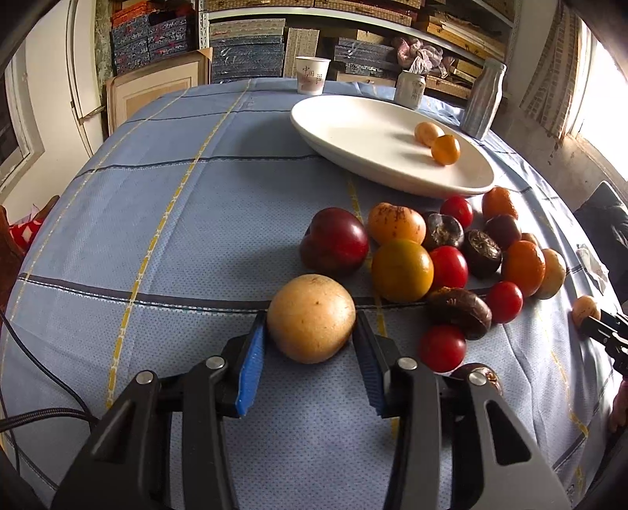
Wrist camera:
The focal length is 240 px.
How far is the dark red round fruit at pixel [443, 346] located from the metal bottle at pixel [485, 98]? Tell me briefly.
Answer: 0.553 metres
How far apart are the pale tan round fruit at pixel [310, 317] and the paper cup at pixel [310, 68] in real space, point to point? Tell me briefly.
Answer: roughly 0.483 metres
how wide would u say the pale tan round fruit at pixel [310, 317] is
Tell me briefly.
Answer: About 0.041 metres, judging by the image.
